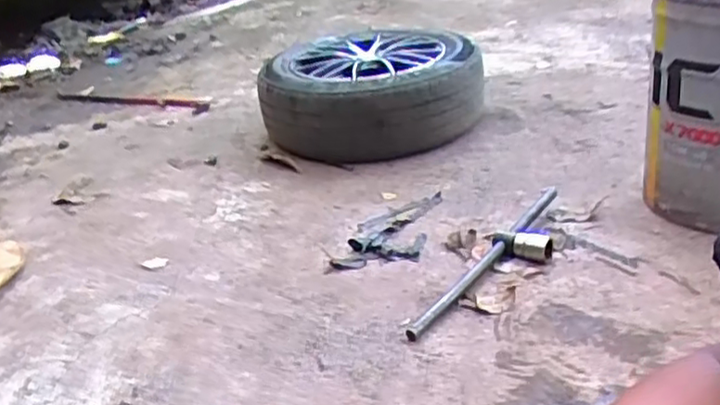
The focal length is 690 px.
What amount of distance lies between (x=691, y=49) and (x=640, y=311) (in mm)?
405

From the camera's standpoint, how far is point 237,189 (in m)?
1.537

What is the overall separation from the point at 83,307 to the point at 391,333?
1.726 ft

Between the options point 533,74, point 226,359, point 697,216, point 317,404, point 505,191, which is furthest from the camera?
point 533,74

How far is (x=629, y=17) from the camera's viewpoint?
262.0cm

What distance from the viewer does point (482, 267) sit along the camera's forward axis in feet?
3.634

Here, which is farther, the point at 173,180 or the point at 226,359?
the point at 173,180

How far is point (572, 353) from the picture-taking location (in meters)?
0.925

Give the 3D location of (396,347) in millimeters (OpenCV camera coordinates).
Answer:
(52, 204, 972)

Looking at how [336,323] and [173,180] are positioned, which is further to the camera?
[173,180]

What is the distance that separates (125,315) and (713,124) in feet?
3.181

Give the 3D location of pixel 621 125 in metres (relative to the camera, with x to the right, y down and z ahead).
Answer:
(0.610, -0.179, 1.615)

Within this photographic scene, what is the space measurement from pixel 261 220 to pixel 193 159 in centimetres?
43.0

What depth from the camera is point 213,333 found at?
3.459ft

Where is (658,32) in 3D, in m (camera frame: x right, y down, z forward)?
(0.485, -0.277, 1.123)

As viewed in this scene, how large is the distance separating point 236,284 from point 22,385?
351mm

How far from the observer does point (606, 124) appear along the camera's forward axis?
5.407ft

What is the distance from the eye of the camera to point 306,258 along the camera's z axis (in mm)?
1224

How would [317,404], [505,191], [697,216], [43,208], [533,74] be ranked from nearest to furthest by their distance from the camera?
[317,404] < [697,216] < [505,191] < [43,208] < [533,74]

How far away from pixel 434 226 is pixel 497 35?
1.361 metres

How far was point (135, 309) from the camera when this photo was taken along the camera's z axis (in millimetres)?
1133

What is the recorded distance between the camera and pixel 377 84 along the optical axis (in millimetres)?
1512

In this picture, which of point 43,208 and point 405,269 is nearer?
point 405,269
